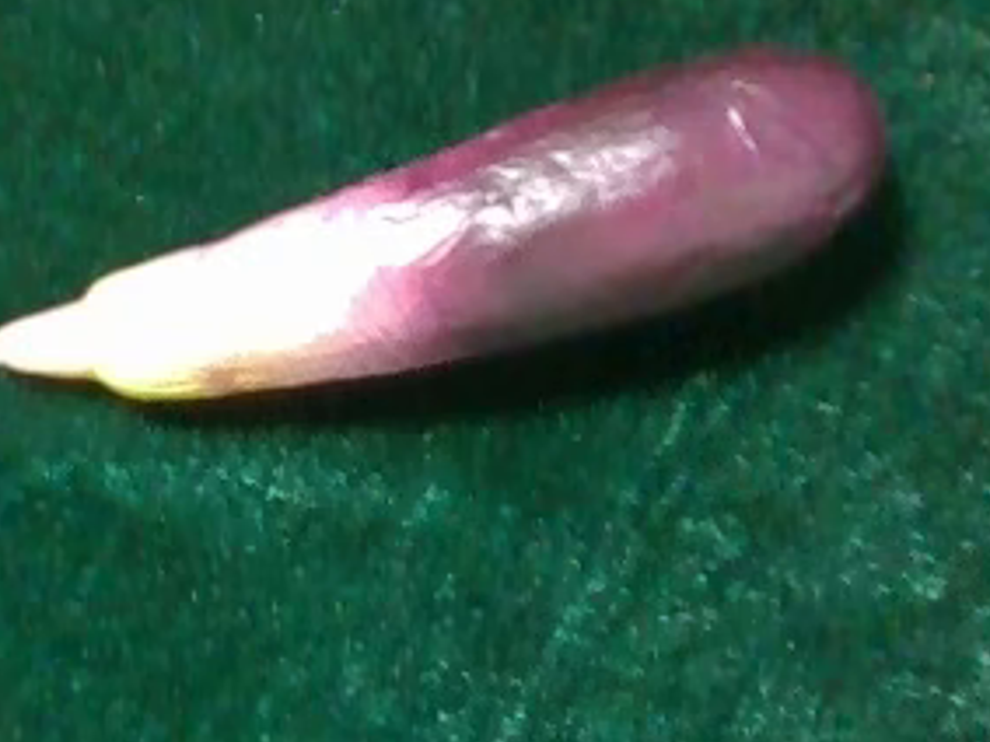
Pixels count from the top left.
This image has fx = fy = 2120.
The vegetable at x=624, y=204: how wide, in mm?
38 mm

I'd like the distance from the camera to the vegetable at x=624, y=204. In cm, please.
39 cm

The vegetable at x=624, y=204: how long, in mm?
153 mm

